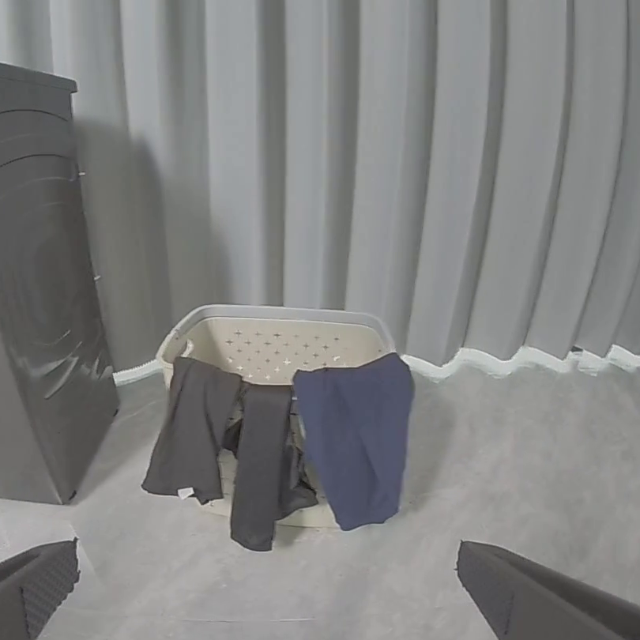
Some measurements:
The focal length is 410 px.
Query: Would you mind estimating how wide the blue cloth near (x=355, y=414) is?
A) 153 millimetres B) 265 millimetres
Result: A) 153 millimetres
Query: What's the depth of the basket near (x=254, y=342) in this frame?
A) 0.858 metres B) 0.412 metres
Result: A) 0.858 metres
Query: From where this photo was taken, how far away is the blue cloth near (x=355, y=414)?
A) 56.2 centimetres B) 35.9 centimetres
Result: A) 56.2 centimetres
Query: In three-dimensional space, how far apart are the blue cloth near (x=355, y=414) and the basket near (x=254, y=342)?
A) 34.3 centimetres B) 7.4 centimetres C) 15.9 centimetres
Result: A) 34.3 centimetres
